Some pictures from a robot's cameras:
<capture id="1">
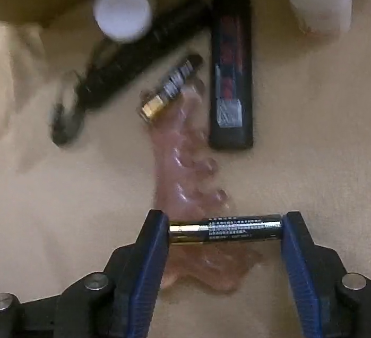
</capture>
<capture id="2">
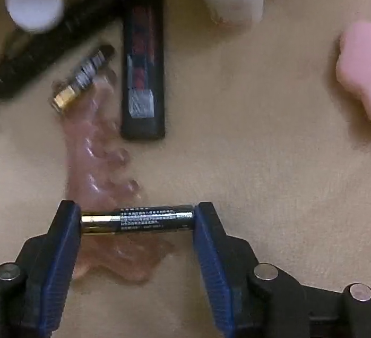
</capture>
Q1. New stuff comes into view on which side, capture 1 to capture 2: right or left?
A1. right

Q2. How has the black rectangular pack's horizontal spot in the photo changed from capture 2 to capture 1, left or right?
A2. right

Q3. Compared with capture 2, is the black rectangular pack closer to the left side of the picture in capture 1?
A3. no

